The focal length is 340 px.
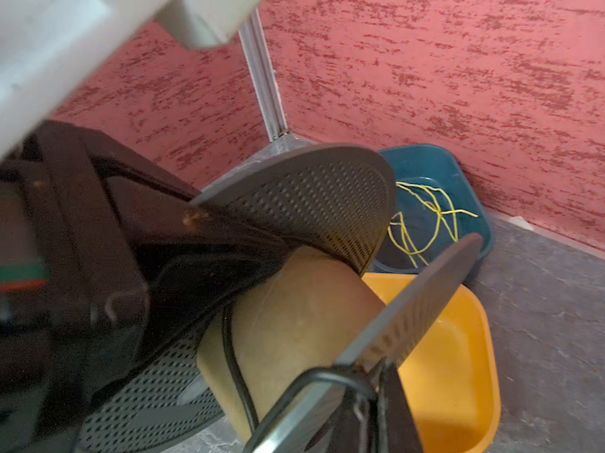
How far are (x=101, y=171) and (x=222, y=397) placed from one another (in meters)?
0.100

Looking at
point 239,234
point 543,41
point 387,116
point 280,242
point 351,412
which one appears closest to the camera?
point 351,412

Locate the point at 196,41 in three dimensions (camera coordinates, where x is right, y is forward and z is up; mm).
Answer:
(-21, 73, 37)

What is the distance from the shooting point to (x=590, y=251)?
1.314 feet

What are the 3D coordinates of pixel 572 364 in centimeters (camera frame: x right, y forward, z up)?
(28.9, 32.6, -14.1)

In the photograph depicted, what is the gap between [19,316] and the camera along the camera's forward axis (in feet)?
0.214

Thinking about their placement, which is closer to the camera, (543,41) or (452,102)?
(543,41)

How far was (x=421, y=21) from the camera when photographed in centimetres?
41.6

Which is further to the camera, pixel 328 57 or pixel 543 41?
pixel 328 57

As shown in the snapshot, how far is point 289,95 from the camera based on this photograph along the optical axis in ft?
2.431

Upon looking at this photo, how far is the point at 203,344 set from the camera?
0.168 m

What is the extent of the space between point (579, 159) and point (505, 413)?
29.9cm

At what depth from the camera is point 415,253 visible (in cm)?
43.7

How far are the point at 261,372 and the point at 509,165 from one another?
457mm

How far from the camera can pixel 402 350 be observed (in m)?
0.111

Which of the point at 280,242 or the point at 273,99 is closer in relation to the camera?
the point at 280,242

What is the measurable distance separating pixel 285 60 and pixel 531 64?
1.553ft

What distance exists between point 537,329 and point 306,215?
1.176ft

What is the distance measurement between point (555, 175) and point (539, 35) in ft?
0.584

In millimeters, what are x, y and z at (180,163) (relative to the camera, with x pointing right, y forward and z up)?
(-231, 715, 120)

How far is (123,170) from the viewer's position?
0.112 meters

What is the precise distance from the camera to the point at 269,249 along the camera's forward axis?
141 millimetres

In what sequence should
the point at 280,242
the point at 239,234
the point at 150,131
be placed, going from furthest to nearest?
1. the point at 150,131
2. the point at 280,242
3. the point at 239,234
